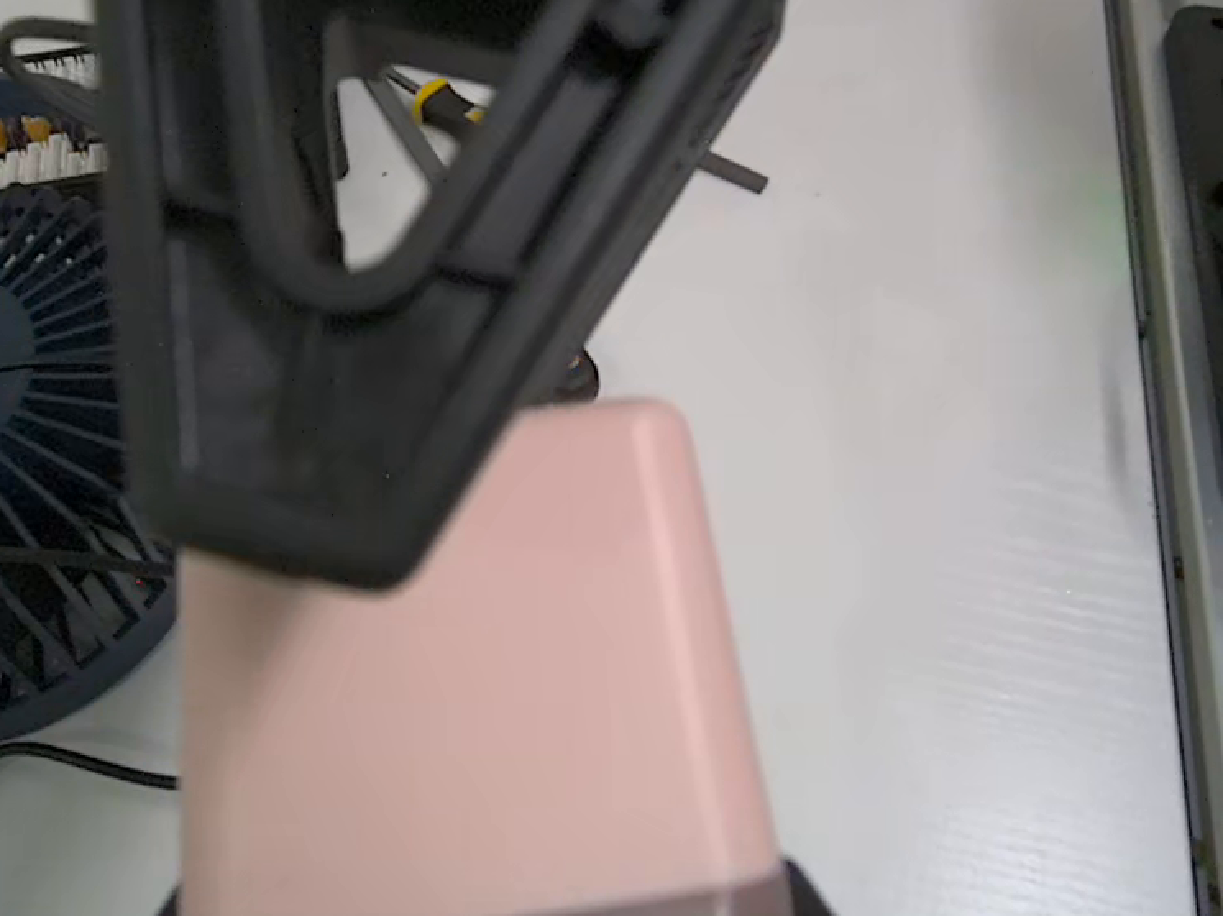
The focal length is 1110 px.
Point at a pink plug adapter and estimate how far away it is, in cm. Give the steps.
Location: (455, 752)
Endpoints: (182, 844), (755, 745)
Size in the image = √((755 − 182)² + (844 − 745)²) = 581 px
Physical size ≈ 4.1 cm
Depth = focal length × physical size ÷ size in the image = 1110 × 4.1 ÷ 581 = 7.8 cm
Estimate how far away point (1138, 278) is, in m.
0.351
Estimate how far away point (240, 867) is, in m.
0.076
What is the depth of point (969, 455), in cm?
31.7
